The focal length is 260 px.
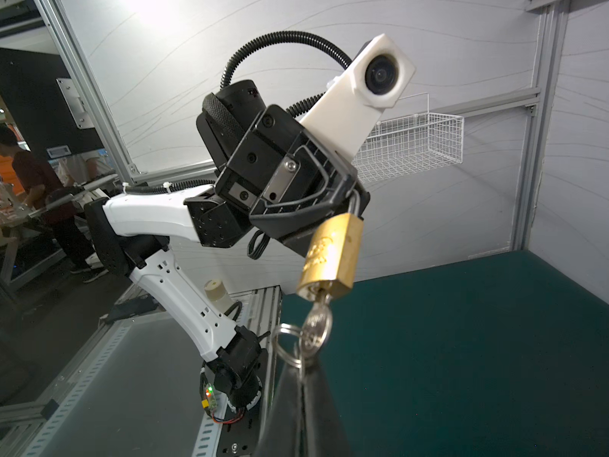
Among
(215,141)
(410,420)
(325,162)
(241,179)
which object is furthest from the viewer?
(410,420)

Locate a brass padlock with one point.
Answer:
(332, 253)

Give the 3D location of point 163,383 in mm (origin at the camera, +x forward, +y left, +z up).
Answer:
(594, 322, -329)

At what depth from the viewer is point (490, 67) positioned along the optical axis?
57.9 centimetres

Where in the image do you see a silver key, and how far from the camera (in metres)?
[316, 328], 0.088 metres

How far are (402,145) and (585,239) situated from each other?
1.464 ft

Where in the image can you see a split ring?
(286,344)

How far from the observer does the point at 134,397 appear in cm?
58.0

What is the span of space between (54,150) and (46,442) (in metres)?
0.597

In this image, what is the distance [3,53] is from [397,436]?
1.035 meters

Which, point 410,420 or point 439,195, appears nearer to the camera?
point 410,420

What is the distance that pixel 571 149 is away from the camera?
0.564m

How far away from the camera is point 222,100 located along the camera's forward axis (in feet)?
0.713

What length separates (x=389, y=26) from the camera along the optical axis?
547 millimetres

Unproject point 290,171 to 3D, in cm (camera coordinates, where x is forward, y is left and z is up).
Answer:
(15.7, 0.8, 3.3)

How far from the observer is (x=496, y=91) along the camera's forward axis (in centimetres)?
60.0

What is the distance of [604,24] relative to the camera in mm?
459

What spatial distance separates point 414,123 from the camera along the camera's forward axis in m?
0.615

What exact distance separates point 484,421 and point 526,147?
60.0cm

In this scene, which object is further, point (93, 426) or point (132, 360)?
point (132, 360)
